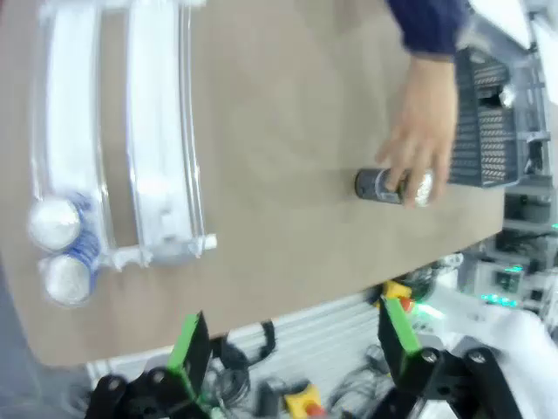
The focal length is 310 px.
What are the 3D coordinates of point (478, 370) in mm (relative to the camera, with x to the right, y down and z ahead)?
(62, 46, 80)

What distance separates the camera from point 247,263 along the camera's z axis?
465 millimetres

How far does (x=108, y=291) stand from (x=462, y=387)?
16.46 inches

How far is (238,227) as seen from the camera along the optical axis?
1.478 feet

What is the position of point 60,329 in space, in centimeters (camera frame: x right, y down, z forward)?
(-31.2, 14.4, 34.3)

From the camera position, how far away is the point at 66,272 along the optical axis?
0.23 metres

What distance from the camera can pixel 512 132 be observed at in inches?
23.94

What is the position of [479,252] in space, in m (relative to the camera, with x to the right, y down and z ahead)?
(1.963, 0.273, 2.770)

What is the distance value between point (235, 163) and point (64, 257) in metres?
0.27

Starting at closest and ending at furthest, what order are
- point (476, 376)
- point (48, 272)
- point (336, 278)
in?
point (476, 376)
point (48, 272)
point (336, 278)

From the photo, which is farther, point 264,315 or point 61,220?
point 264,315

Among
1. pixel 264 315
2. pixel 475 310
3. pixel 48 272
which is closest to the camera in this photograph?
pixel 48 272

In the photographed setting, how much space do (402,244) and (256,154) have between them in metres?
0.36

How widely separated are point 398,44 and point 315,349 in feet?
2.36

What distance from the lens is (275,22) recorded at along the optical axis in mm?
428

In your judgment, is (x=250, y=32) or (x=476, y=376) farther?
(x=250, y=32)

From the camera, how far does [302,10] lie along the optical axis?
0.44 metres

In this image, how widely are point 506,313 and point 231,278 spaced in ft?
2.38

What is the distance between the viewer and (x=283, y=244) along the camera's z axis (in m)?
0.49

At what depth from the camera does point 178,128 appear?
0.39 m

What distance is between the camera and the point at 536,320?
1.915 feet

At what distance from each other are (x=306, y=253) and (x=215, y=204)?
6.77 inches

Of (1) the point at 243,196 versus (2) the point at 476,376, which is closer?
(2) the point at 476,376
